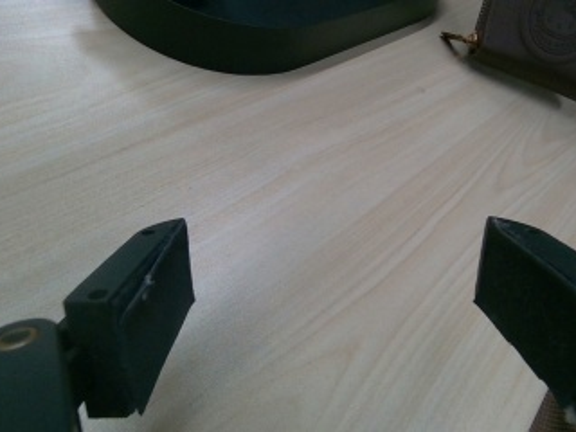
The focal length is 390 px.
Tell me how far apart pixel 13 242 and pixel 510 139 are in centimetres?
27.7

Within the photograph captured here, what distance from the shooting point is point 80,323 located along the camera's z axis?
6.4 centimetres

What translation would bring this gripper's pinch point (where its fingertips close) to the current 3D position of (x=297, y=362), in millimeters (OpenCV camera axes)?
(-9, 45, 25)

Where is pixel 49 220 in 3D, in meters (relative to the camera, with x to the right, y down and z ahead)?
(-0.085, 0.002, 0.139)

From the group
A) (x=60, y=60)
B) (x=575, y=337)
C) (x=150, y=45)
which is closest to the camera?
(x=575, y=337)

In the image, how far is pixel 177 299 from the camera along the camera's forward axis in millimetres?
90

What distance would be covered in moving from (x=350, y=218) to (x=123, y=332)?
0.128 metres

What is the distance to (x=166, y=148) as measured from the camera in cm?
17.0

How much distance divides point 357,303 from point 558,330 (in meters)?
0.091

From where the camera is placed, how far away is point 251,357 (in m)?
0.134

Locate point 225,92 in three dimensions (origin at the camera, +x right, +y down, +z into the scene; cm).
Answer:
(-3.2, -6.3, 19.9)

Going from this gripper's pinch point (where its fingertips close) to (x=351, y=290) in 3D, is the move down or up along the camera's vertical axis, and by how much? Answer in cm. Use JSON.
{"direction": "down", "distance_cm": 2.4}

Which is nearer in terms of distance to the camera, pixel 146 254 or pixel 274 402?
pixel 146 254

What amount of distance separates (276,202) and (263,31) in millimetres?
87

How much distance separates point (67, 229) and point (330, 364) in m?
0.106

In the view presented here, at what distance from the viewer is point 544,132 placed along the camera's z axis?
274 millimetres

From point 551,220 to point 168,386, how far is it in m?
0.222

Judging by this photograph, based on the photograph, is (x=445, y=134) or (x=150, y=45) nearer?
(x=150, y=45)

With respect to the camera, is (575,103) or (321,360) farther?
(575,103)

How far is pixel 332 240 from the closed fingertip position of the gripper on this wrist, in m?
0.058

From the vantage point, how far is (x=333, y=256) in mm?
166

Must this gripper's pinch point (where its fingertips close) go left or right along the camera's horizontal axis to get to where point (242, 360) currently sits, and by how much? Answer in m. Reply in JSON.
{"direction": "left", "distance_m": 0.028}

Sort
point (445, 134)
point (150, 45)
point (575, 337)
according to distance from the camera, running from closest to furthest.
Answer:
point (575, 337) < point (150, 45) < point (445, 134)

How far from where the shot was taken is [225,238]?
6.13 inches

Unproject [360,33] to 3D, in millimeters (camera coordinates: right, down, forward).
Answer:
(47, -118, 249)

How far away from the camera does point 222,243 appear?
0.154m

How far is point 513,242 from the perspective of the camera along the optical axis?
82mm
